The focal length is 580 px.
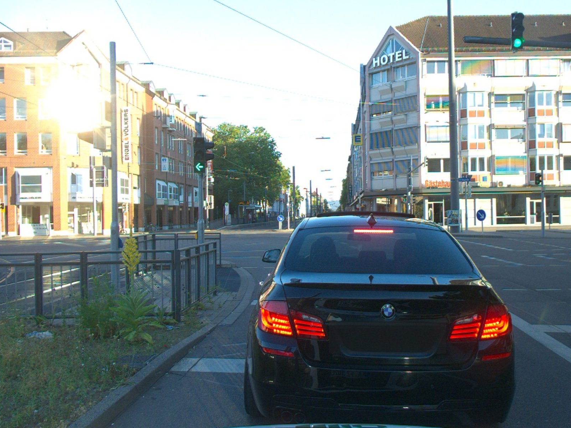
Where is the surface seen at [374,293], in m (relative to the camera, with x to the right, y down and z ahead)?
(0.52, 0.44, 3.33)

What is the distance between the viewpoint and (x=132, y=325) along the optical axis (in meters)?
7.27

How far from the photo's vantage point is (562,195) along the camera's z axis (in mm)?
56046

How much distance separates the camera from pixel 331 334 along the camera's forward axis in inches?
136

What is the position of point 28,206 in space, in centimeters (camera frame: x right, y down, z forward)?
(-2709, -75, 6214)

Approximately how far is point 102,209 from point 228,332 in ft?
207

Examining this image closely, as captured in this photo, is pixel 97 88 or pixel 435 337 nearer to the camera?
pixel 435 337

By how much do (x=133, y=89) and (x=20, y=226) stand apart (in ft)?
66.2

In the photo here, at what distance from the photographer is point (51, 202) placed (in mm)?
57907

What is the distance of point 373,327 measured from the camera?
3309 mm

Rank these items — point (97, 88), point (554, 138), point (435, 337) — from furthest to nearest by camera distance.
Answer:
point (97, 88) → point (554, 138) → point (435, 337)

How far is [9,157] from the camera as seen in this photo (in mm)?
57854

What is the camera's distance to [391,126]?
58504mm

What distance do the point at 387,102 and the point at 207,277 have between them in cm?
5213

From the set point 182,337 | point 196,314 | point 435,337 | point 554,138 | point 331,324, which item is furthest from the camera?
point 554,138

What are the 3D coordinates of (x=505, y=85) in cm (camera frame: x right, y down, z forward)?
(2162, -1202, 5567)

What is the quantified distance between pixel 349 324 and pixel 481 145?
56.1 m

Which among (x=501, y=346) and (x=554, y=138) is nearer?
(x=501, y=346)

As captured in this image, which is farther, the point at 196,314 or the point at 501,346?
the point at 196,314

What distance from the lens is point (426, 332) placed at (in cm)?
328

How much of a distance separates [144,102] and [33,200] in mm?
22811

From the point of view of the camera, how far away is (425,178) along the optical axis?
55.9 metres

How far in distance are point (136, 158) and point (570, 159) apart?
48935 millimetres
